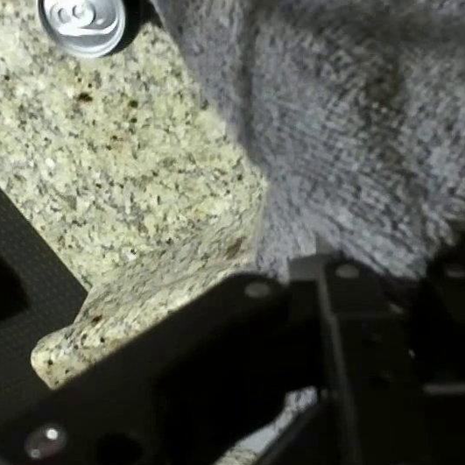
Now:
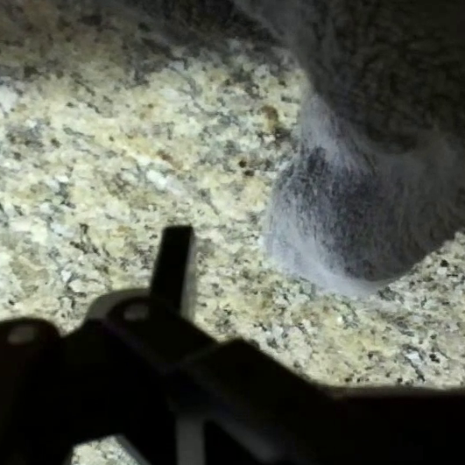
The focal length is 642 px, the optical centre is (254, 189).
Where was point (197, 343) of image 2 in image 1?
on the gripper
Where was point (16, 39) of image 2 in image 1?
out of view
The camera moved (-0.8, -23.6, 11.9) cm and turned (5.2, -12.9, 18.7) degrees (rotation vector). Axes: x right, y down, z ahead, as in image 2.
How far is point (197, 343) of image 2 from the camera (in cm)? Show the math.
In image 1: it moves with the camera, so can't triangulate
Estimated depth ≈ 10.4 cm
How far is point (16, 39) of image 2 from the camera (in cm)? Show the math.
In image 1: out of view, so can't triangulate
Estimated depth ≈ 29.7 cm
